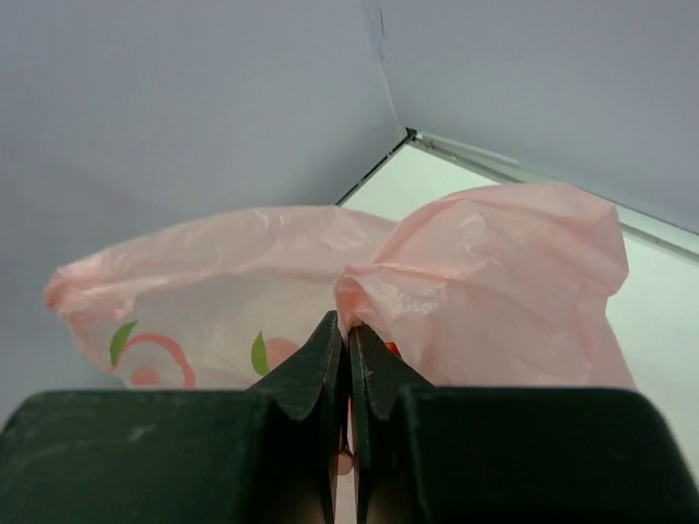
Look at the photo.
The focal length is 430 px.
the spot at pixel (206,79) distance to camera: 474 millimetres
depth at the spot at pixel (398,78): 597 millimetres
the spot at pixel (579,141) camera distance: 435 millimetres
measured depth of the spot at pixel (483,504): 28 millimetres
